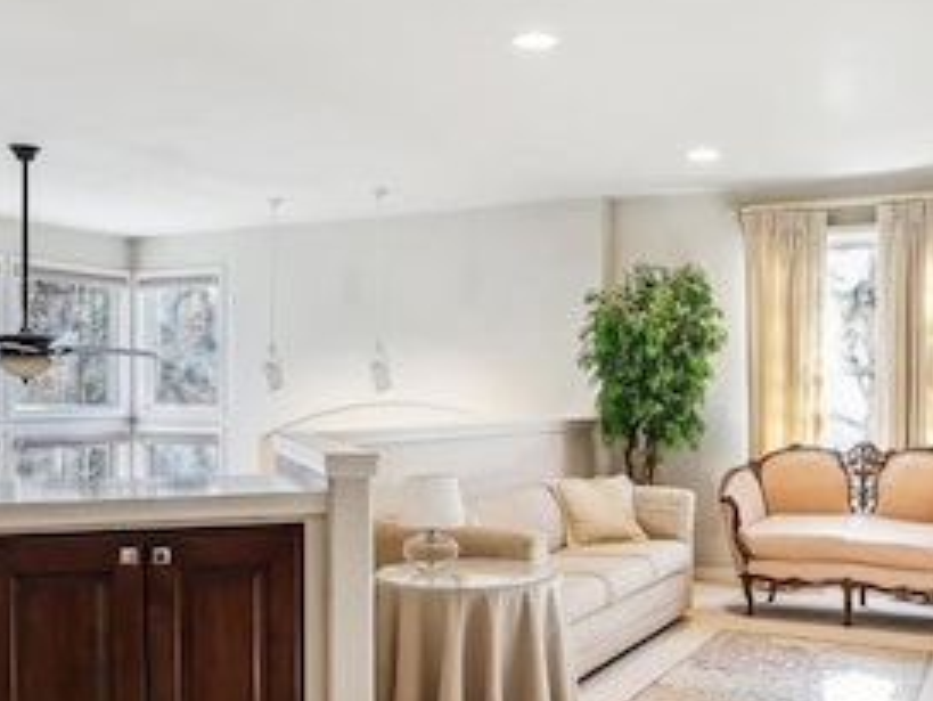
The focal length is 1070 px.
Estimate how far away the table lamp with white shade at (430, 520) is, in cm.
364.5
